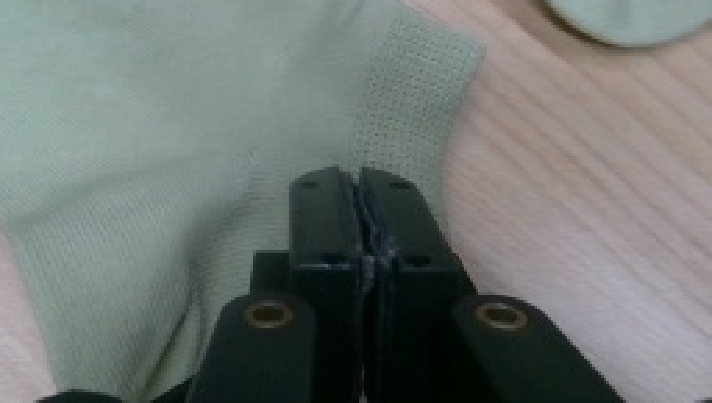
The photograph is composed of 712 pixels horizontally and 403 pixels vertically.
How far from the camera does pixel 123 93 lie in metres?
0.099

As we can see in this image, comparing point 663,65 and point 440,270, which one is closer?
point 440,270

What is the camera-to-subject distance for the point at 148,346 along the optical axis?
9.0 centimetres

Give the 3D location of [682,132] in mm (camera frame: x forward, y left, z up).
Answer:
(131, -66, 14)

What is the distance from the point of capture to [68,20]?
10.0cm

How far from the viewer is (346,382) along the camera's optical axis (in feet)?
0.257

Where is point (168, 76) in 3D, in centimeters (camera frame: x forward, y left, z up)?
(10.1, 3.3, 2.2)

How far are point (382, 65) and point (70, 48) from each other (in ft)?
0.177

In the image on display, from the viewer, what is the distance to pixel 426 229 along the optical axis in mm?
85

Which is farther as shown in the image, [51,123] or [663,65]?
[663,65]

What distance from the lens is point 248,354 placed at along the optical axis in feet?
0.208

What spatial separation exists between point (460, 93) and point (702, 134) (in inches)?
1.99

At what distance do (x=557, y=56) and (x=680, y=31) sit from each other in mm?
27

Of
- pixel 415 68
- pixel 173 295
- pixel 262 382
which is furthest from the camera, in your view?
pixel 415 68

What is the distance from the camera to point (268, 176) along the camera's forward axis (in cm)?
10.0

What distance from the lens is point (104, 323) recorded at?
0.291 ft

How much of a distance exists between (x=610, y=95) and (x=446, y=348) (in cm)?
7.9

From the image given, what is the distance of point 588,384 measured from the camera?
0.062 metres

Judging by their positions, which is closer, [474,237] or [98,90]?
[98,90]

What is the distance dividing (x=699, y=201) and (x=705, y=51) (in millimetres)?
34

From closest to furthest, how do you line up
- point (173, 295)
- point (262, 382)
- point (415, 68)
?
1. point (262, 382)
2. point (173, 295)
3. point (415, 68)

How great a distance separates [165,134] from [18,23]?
1.31 inches

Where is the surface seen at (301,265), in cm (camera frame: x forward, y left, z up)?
(7.5, 0.7, -0.8)
